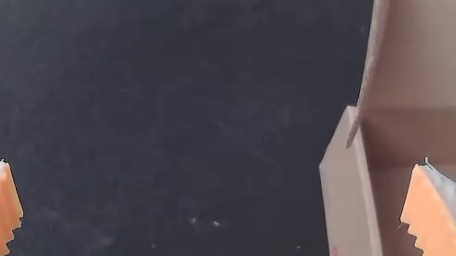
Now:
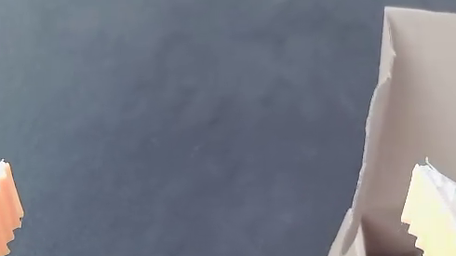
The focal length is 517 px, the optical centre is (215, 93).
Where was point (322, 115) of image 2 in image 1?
[316, 26]
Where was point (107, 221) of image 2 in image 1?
[107, 123]
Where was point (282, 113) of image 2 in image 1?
[277, 22]
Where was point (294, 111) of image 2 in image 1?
[289, 21]
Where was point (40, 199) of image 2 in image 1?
[40, 105]
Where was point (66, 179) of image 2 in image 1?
[66, 84]
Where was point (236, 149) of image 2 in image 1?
[233, 54]
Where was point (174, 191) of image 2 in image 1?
[173, 94]
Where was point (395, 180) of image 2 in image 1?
[391, 82]
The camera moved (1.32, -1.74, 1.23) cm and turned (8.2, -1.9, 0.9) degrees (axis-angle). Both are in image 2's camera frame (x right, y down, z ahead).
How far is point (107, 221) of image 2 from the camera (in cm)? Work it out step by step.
Match in image 1: (107, 123)
Lens distortion: too large to triangulate
Depth ≈ 39.4 cm
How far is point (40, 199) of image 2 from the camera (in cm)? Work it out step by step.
Match in image 1: (40, 105)
Lens distortion: too large to triangulate
Depth ≈ 40.5 cm
